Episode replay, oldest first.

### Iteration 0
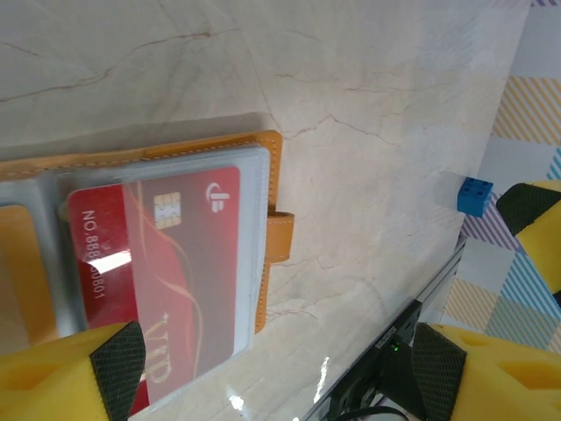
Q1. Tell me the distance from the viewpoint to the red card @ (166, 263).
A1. Roughly 111 mm.

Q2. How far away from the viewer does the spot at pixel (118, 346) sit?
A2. Roughly 80 mm.

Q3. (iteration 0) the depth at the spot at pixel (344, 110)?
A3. Roughly 184 mm.

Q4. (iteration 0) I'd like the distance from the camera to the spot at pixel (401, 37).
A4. Roughly 204 mm.


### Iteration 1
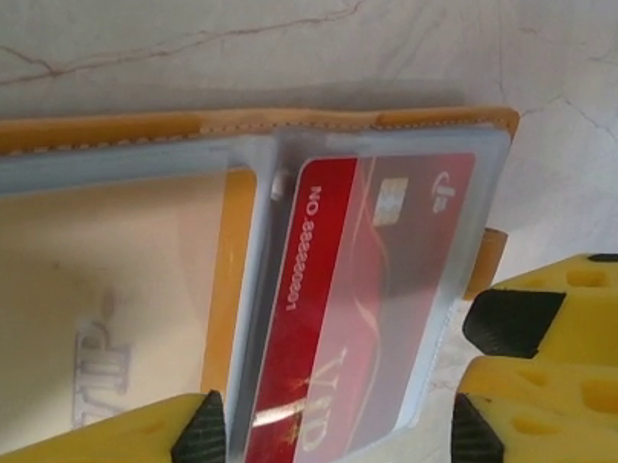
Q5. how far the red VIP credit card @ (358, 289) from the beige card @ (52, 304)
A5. Roughly 67 mm.

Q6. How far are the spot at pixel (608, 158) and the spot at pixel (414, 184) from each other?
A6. Roughly 167 mm.

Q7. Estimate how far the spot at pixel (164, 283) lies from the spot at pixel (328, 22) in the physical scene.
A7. Roughly 58 mm.

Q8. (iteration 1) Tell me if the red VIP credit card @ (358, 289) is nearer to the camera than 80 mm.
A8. No.


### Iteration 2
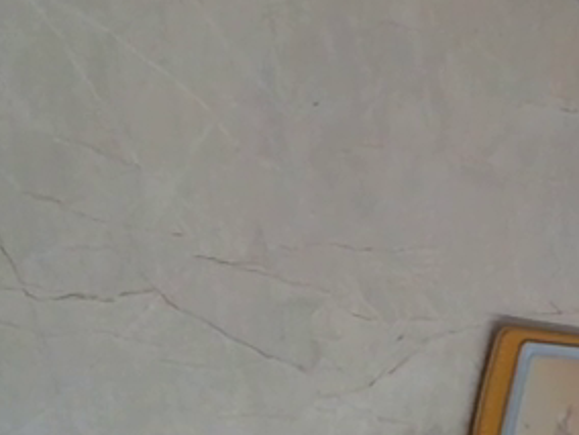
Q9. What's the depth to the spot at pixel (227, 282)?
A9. Roughly 250 mm.

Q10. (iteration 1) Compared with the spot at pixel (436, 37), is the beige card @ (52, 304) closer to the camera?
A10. Yes.

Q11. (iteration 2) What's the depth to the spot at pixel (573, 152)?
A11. Roughly 308 mm.


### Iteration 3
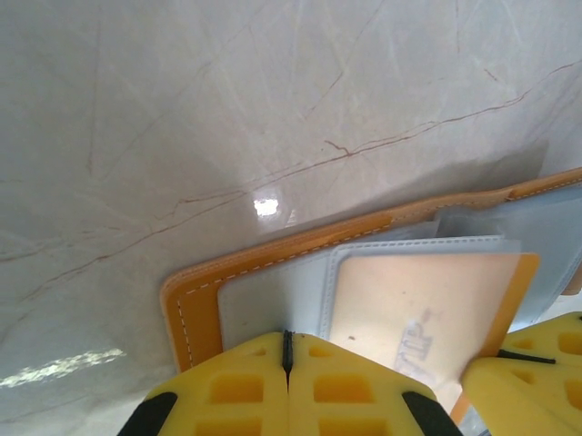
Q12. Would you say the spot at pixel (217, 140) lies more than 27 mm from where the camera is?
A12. Yes.

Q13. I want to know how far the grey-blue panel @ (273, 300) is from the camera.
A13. Roughly 86 mm.

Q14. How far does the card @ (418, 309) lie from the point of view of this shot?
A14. Roughly 101 mm.


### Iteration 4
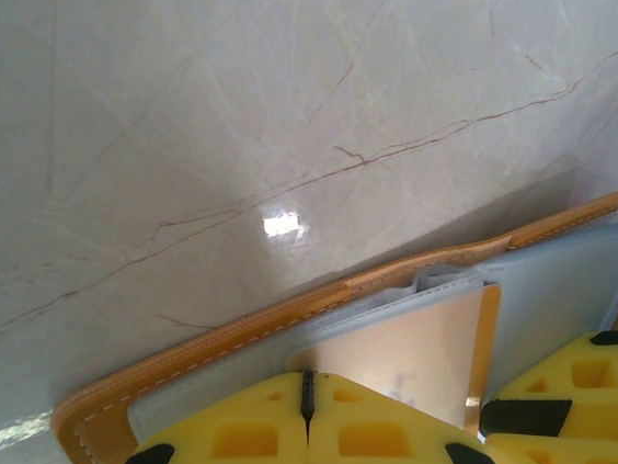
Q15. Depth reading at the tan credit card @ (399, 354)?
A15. Roughly 101 mm.

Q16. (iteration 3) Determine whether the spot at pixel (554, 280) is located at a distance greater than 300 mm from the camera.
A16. No.

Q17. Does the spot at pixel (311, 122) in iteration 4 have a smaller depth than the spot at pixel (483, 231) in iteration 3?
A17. Yes.


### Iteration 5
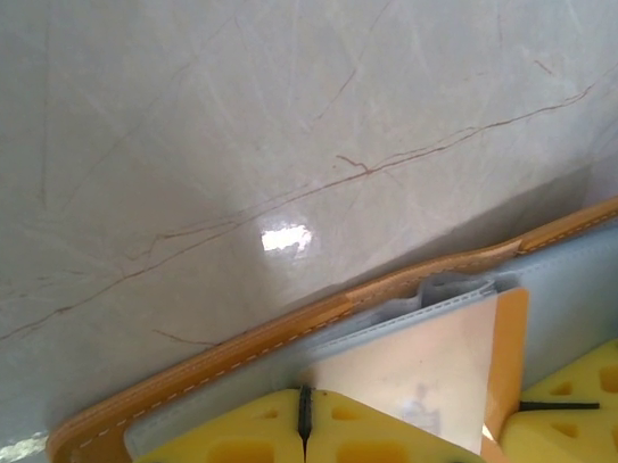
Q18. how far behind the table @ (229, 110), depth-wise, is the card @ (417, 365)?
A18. Roughly 35 mm.

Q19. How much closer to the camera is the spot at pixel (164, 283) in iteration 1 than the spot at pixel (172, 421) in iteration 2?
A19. 147 mm.

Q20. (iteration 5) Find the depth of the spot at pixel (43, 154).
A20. Roughly 54 mm.

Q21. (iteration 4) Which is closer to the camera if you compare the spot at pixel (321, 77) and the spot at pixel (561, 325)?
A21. The spot at pixel (321, 77).

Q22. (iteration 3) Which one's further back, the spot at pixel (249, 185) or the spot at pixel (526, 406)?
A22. The spot at pixel (526, 406).

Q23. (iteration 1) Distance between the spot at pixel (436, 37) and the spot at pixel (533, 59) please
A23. Roughly 52 mm.

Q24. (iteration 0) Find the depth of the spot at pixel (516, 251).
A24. Roughly 558 mm.

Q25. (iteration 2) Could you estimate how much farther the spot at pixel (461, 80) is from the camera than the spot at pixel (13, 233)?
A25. Roughly 59 mm.

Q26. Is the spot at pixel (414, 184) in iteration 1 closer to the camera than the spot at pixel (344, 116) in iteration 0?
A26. Yes.

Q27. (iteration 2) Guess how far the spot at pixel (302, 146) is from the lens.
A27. Roughly 255 mm.

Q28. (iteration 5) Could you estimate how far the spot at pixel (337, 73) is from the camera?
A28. Roughly 69 mm.

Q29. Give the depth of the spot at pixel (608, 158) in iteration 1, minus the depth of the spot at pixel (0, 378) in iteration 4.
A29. 194 mm.

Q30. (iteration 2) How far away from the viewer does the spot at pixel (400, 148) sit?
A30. Roughly 271 mm.

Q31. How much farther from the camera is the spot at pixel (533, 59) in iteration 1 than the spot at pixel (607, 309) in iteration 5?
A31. 56 mm.

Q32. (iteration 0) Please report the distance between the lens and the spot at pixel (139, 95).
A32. Roughly 101 mm.

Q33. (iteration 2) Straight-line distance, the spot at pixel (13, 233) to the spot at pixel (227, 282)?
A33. Roughly 65 mm.

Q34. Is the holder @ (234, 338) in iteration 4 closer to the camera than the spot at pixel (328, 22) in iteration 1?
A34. Yes.

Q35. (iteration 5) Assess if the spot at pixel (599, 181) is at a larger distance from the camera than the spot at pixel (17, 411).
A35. Yes.

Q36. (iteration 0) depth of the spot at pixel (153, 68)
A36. Roughly 102 mm.

